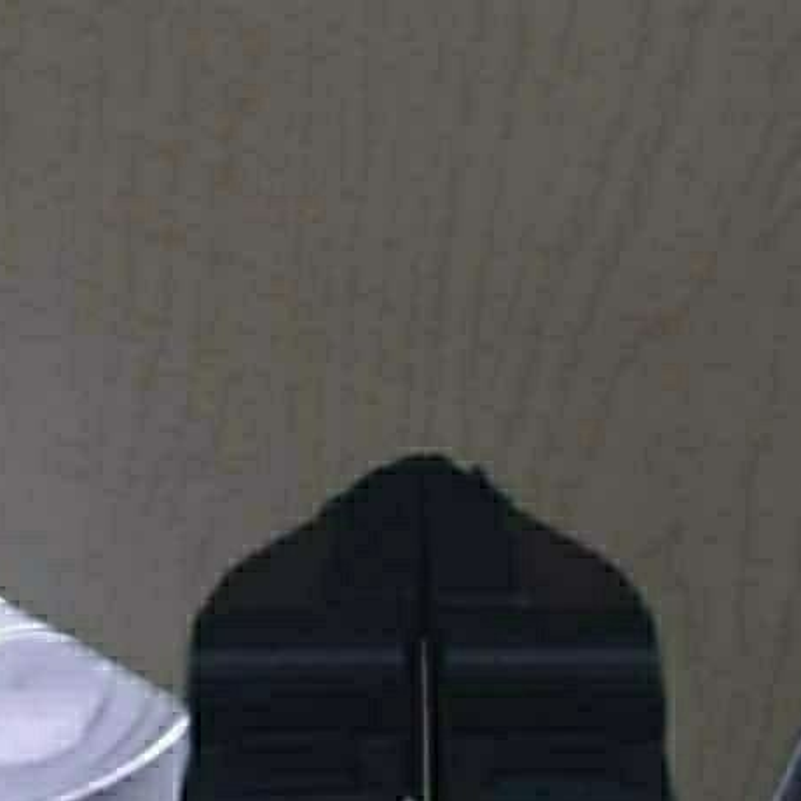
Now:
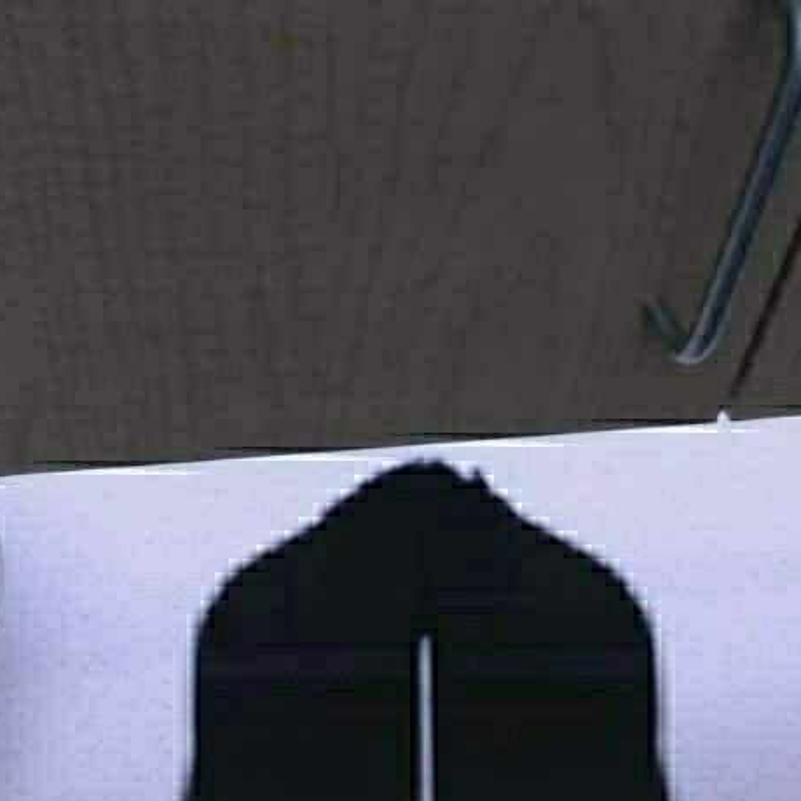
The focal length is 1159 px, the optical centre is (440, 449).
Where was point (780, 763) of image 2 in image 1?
out of view
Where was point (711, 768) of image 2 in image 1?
out of view
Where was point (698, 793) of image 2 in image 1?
out of view
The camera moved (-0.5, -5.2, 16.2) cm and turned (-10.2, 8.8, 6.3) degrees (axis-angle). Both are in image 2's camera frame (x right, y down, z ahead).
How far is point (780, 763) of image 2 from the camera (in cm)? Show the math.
In image 1: out of view, so can't triangulate
Depth by eye: about 63.1 cm
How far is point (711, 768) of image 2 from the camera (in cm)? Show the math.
In image 1: out of view, so can't triangulate
Depth by eye: about 62.3 cm
